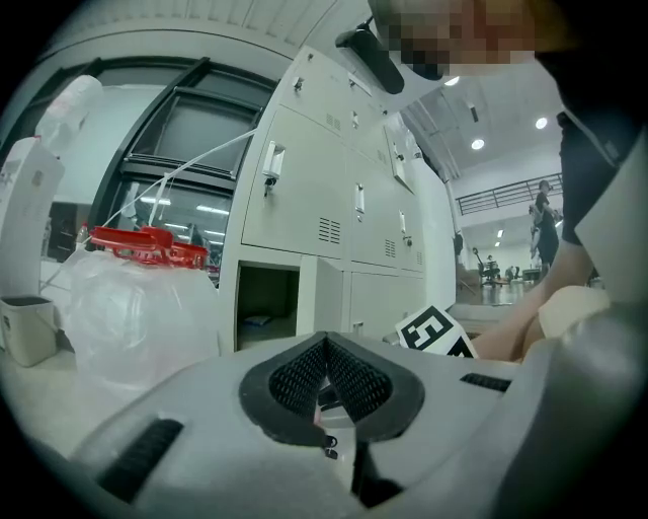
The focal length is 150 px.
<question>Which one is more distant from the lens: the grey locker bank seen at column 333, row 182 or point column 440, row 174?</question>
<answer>point column 440, row 174</answer>
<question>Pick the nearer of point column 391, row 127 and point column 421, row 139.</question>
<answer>point column 391, row 127</answer>
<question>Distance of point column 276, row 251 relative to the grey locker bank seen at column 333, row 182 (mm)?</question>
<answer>270</answer>
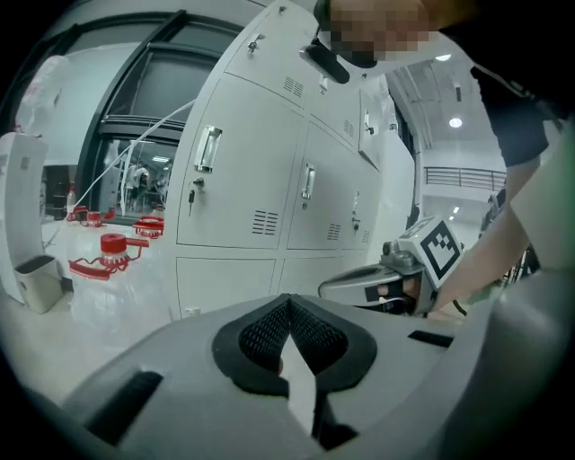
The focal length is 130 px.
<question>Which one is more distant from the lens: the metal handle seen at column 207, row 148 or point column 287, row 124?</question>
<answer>point column 287, row 124</answer>
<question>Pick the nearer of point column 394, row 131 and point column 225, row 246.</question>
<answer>point column 225, row 246</answer>
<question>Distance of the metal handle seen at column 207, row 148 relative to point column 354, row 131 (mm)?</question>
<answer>548</answer>
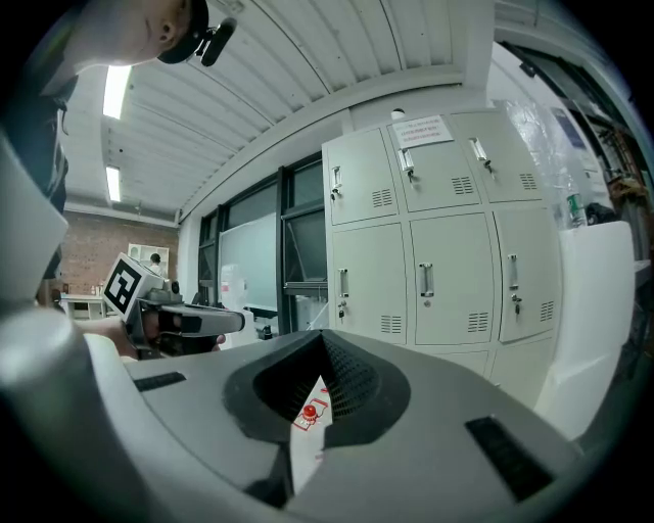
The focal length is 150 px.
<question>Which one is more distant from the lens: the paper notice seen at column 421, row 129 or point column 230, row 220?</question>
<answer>point column 230, row 220</answer>
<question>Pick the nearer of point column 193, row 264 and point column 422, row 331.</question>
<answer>point column 422, row 331</answer>
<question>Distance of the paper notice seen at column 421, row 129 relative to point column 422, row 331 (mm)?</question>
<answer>765</answer>
